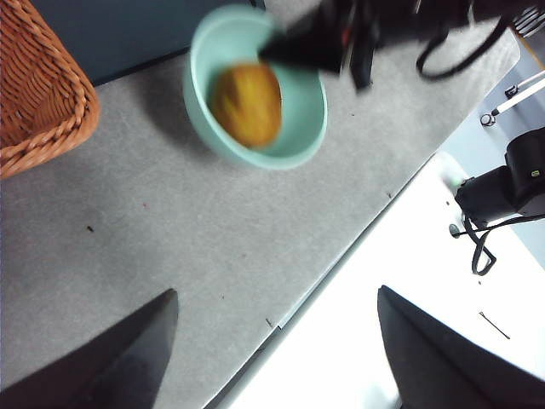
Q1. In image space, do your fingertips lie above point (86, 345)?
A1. Yes.

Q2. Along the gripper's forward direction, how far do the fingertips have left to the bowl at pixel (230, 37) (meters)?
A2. Around 0.250 m forward.

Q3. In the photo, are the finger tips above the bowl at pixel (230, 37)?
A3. No.

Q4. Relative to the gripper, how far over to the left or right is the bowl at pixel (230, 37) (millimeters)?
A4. That's 42 mm left.

